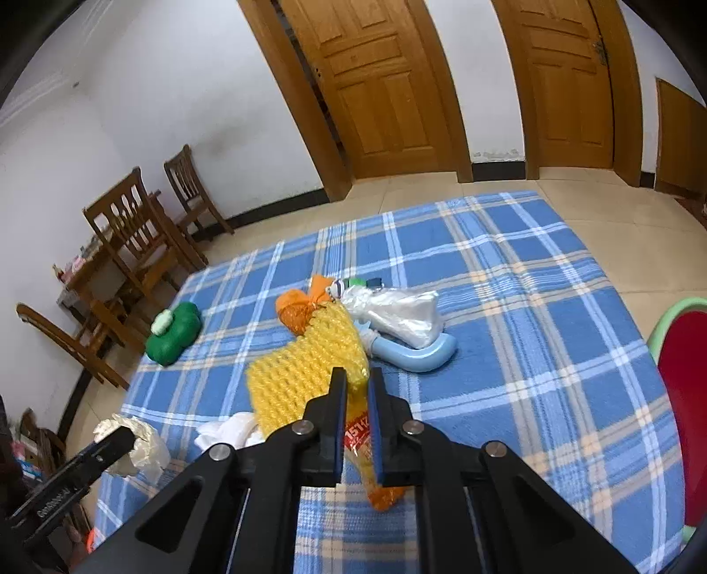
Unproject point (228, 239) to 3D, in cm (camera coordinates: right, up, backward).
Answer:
(-110.6, 59.4, -214.5)

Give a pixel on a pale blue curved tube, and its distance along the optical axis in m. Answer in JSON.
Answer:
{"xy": [424, 353], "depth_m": 0.162}

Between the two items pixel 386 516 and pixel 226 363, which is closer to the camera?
pixel 386 516

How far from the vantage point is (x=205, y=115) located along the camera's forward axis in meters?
1.38

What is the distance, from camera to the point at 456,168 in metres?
1.44

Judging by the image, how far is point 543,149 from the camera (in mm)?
1259

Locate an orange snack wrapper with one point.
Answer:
(376,490)

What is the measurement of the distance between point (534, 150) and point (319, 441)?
1.81m

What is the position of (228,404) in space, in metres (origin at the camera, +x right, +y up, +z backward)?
(-0.108, -0.084, -0.205)

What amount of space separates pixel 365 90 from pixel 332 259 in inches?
69.12

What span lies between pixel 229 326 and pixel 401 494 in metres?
0.24

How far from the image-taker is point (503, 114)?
1.05m

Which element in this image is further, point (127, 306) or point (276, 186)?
point (276, 186)

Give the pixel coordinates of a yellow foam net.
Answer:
(305, 371)

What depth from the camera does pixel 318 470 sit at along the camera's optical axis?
0.210 feet

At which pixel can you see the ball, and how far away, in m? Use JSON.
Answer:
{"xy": [146, 451], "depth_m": 0.130}

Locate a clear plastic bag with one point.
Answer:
[398,314]

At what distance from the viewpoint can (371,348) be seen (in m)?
0.18

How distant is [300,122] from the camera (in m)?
1.40

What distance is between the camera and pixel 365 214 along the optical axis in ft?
5.10

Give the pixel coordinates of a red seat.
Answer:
(689,398)

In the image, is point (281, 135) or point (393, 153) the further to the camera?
point (393, 153)

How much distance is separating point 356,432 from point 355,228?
0.25 meters
